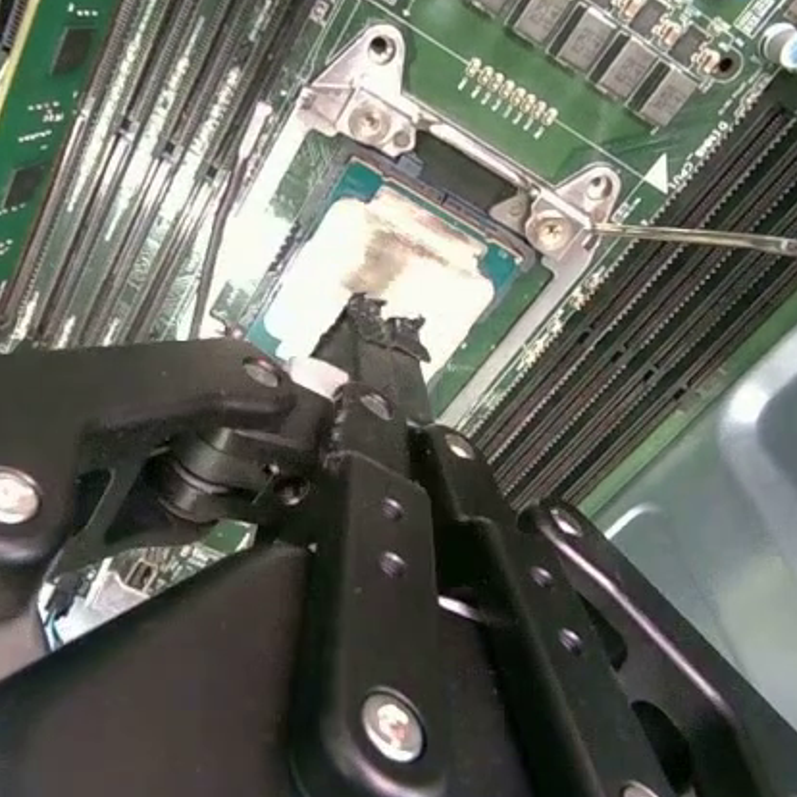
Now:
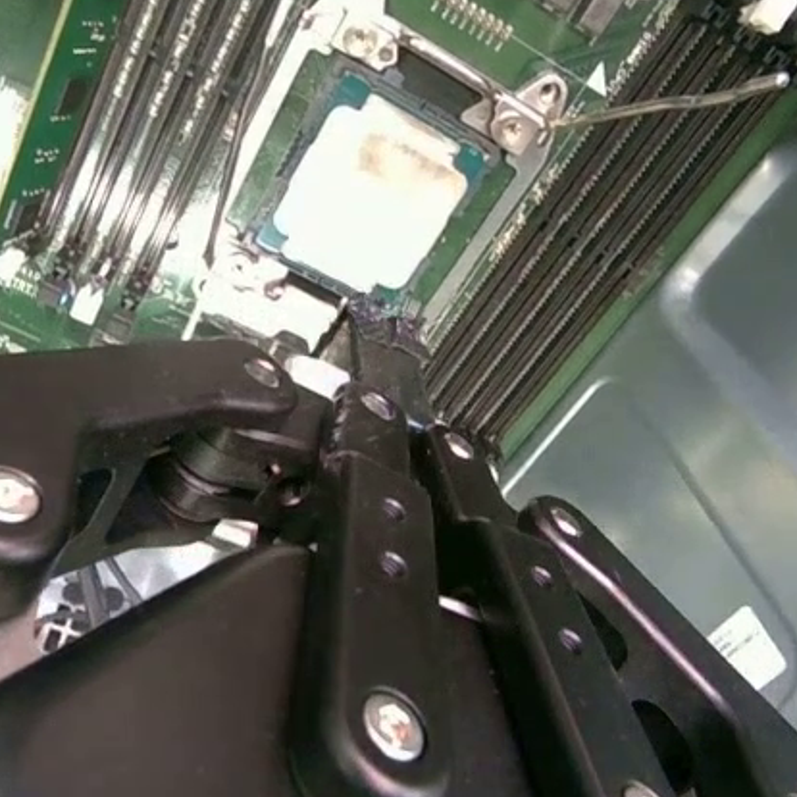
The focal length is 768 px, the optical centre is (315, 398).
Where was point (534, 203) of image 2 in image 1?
[573, 309]
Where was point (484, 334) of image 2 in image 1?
[507, 447]
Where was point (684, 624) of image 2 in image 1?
on the gripper
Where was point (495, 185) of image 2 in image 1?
[528, 288]
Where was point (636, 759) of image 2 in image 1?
on the gripper
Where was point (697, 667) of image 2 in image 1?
on the gripper
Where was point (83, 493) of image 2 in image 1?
on the gripper
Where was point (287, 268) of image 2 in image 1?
hidden
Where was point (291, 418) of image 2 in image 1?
on the gripper
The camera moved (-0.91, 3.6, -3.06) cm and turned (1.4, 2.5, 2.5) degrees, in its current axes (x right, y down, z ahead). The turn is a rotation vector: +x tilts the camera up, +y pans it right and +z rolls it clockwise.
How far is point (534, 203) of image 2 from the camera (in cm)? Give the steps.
Match in image 1: (573, 309)
Lens distortion: small
Corrected for the turn = (573, 309) rotated by (-1.4, -2.5, -2.5) degrees = (532, 319)
Disparity in y = 319 − 203 = 116 px
Pixels from centre = 319 − 398 = -79 px
Depth = (focal length × move down − pixels from centre × move ahead) ÷ disparity = (768 × 3.6 − (-79) × (-3.06)) ÷ 116 = (2764.8 − 241.74) ÷ 116 = 2523.06 ÷ 116 = 21.8 cm
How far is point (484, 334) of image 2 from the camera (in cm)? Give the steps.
Match in image 1: (507, 447)
Lens distortion: small
Corrected for the turn = (507, 447) rotated by (-1.4, -2.5, -2.5) degrees = (474, 458)
Disparity in y = 458 − 334 = 124 px
Pixels from centre = 458 − 398 = 60 px
Depth = (focal length × move down − pixels from centre × move ahead) ÷ disparity = (768 × 3.6 − 60 × (-3.06)) ÷ 124 = (2764.8 − (-183.6)) ÷ 124 = 2948.4 ÷ 124 = 23.8 cm
